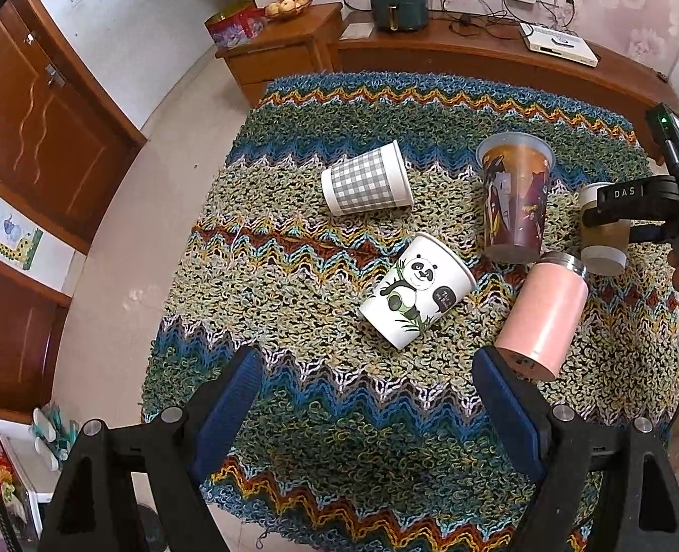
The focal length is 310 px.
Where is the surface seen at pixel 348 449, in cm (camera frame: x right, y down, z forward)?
(0.5, 16.4, 26.0)

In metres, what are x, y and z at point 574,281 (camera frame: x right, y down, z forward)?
(0.197, 0.006, 0.206)

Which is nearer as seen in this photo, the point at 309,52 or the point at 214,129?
the point at 309,52

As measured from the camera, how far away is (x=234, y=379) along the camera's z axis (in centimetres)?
9.4

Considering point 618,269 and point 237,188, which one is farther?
point 237,188

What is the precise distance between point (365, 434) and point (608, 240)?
0.302m

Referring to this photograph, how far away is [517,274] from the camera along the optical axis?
0.914 feet

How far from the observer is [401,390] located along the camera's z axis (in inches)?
10.69

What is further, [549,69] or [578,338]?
[549,69]

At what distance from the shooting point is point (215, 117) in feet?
5.188

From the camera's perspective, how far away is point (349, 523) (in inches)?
9.17

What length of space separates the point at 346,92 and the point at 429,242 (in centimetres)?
33.4

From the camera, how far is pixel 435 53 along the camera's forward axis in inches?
37.61

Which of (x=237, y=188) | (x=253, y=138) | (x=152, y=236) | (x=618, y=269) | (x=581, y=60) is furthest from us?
(x=152, y=236)

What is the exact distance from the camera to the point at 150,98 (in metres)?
1.672

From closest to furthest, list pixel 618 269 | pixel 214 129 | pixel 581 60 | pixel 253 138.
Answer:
pixel 618 269
pixel 253 138
pixel 581 60
pixel 214 129

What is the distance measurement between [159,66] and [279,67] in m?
1.351

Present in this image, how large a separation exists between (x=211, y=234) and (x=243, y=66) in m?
1.175

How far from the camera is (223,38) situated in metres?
0.952

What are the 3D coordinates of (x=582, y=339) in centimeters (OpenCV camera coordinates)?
(24.2, 6.7, 23.8)

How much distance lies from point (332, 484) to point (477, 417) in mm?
151

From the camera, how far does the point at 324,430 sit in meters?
0.273

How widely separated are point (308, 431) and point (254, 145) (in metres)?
0.395
